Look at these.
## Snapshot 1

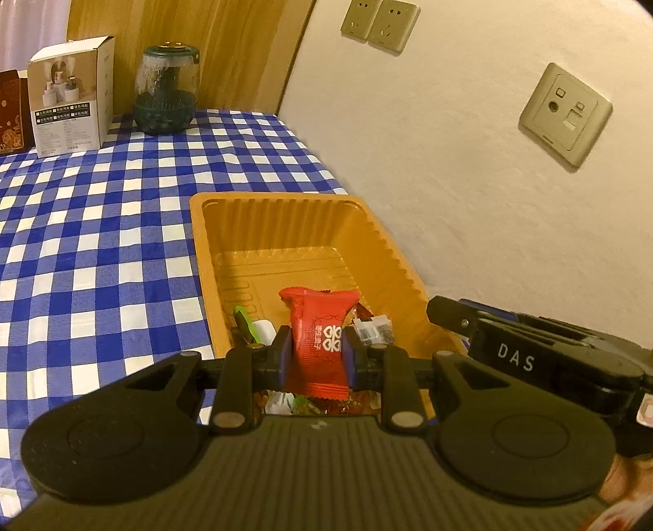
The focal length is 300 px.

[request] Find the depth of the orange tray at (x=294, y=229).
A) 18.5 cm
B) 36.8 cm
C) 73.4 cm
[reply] B
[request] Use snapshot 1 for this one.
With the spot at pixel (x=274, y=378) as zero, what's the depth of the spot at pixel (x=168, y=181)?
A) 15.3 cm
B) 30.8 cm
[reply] B
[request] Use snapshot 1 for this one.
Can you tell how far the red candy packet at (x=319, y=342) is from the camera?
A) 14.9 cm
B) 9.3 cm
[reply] A
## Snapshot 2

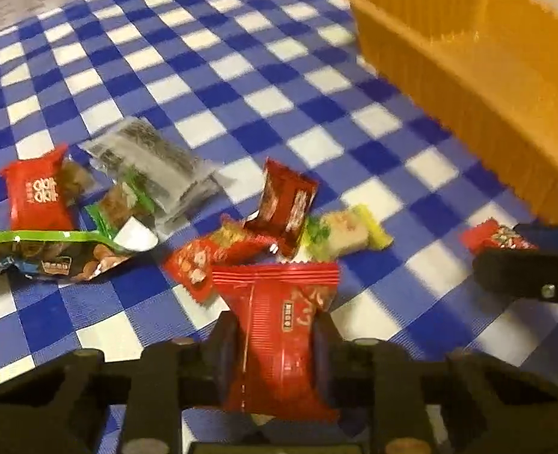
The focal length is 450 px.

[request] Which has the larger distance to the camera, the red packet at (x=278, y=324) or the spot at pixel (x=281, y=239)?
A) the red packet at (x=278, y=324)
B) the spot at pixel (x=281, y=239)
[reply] B
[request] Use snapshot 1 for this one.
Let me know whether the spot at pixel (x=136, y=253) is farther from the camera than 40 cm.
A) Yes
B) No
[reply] B
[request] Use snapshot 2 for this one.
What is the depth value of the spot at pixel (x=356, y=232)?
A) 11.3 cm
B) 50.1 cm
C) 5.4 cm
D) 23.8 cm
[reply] D
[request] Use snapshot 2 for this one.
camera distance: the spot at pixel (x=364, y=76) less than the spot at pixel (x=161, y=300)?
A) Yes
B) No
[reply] B
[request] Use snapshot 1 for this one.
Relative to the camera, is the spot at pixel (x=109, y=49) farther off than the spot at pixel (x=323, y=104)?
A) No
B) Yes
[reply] A
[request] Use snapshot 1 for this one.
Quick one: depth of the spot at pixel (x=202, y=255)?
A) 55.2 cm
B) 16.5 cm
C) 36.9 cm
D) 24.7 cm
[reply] D
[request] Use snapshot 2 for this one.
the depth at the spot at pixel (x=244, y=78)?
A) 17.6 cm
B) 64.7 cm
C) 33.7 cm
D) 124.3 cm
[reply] C
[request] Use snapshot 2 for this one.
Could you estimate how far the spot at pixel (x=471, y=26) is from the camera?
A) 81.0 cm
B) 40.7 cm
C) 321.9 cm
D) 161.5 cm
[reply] B
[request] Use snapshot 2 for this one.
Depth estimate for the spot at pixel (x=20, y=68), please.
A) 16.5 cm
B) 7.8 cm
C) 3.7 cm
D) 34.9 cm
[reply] D
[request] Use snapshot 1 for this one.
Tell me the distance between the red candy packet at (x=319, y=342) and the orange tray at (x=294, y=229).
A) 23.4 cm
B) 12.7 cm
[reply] A
